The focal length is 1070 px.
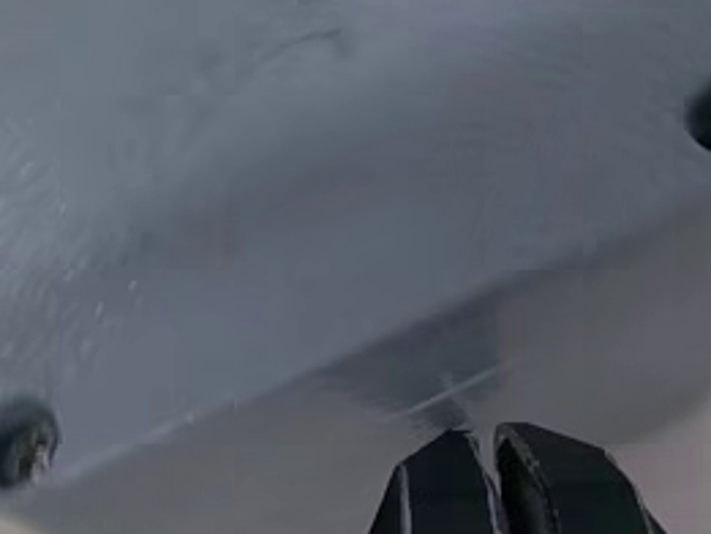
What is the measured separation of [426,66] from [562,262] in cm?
2.2

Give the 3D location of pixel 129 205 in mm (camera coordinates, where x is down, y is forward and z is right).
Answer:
(-5, 96, -20)

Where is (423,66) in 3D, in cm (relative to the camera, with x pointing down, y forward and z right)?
(-1.7, 9.4, 0.6)

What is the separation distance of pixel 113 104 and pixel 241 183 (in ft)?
0.06

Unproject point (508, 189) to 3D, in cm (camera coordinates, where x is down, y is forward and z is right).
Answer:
(-0.6, 8.9, 1.3)

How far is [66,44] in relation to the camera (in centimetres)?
10.8

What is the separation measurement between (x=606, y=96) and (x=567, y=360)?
26 millimetres

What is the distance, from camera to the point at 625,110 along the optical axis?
0.09m

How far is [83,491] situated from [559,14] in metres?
0.06

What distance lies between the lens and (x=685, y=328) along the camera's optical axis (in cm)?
10.9

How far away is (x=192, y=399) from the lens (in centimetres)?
8.8

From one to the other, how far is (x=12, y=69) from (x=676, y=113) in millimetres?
64

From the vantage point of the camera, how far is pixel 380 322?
8.6 centimetres

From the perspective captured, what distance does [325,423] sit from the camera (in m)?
0.10

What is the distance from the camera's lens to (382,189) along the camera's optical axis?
90 mm

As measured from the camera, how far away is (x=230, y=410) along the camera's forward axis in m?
0.09

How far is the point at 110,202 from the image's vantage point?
0.320ft
